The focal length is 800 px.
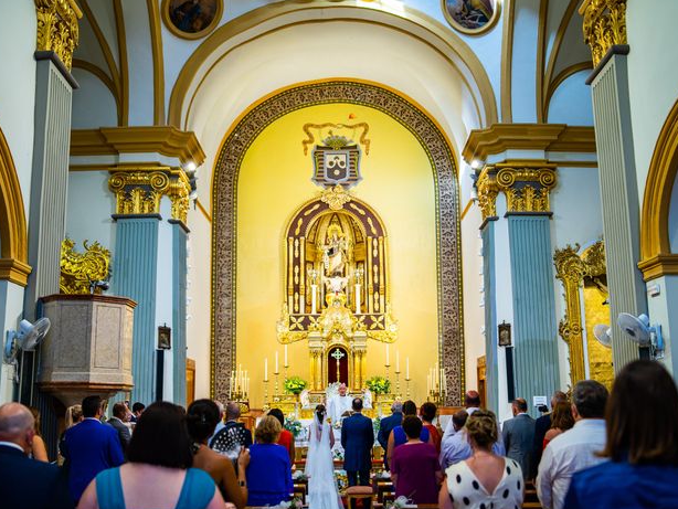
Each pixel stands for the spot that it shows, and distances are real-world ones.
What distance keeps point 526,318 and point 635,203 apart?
537 cm

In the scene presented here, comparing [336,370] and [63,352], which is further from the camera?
[336,370]

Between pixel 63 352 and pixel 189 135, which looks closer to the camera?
pixel 63 352

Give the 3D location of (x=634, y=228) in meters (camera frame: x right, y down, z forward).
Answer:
(3.05, -0.27, 8.29)

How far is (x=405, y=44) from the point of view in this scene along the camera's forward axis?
1634 centimetres

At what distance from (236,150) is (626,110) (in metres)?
12.0

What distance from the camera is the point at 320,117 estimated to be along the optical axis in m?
19.6

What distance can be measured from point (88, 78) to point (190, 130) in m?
2.00

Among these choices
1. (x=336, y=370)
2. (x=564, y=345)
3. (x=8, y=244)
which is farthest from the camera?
(x=336, y=370)

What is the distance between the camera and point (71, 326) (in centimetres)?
843

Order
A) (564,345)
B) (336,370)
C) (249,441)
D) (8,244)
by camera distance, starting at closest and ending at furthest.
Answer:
1. (249,441)
2. (8,244)
3. (564,345)
4. (336,370)

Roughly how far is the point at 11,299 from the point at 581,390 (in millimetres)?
6029

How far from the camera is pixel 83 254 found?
13.7 meters

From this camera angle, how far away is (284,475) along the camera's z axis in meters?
5.96

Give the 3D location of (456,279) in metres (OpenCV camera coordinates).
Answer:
(2.67, 0.58, 18.28)

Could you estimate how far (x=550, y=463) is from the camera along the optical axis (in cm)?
374

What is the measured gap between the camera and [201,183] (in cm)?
1755

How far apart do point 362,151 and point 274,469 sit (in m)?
14.1

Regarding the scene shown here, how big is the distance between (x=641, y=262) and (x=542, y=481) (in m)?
4.93

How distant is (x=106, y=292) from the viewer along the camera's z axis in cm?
1379

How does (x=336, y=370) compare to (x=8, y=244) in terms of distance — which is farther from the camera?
(x=336, y=370)

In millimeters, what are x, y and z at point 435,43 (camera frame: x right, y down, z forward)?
(1847, -4033, 15378)

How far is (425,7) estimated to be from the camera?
15.0 meters
